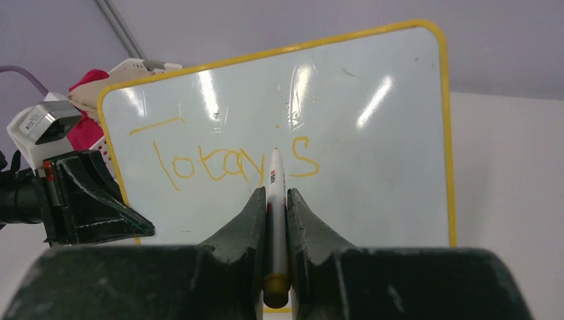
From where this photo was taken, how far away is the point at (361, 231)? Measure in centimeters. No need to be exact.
About 28 cm

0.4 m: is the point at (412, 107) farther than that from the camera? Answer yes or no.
No

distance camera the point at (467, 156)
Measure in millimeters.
About 435 mm

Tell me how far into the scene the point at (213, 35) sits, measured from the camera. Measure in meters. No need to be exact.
About 0.69 m

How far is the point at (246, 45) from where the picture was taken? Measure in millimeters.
About 668 mm

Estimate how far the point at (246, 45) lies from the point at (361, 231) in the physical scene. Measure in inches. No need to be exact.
About 21 in

